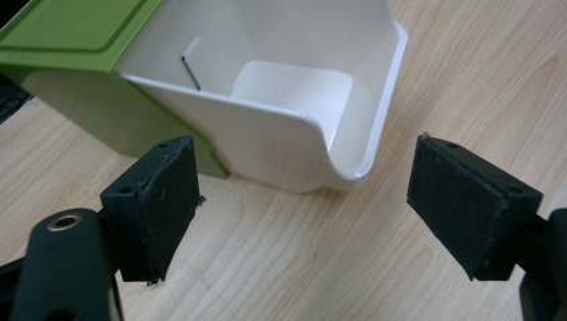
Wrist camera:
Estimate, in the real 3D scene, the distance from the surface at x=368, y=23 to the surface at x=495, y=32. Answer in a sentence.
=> That's roughly 127 millimeters.
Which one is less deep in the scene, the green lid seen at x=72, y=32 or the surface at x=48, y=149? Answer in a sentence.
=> It looks like the green lid seen at x=72, y=32 is nearer.
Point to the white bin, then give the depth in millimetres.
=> x=294, y=127, 141 millimeters
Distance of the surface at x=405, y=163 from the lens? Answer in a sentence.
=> The surface at x=405, y=163 sits about 221 millimeters away.
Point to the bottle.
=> I can't see the bottle here.
